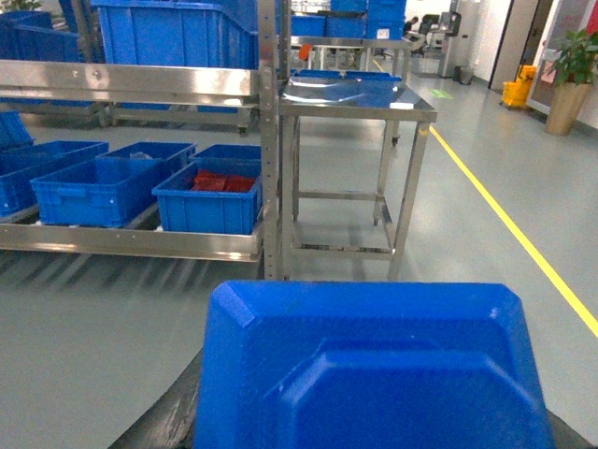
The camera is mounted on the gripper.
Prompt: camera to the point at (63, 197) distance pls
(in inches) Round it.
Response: 53in

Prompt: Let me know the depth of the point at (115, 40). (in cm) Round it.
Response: 103cm

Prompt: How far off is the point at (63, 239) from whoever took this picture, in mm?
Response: 1370mm

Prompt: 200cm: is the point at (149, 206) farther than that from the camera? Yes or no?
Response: no

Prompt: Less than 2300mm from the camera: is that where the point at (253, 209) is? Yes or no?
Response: yes

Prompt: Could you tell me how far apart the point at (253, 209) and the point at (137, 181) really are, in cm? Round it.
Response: 50cm

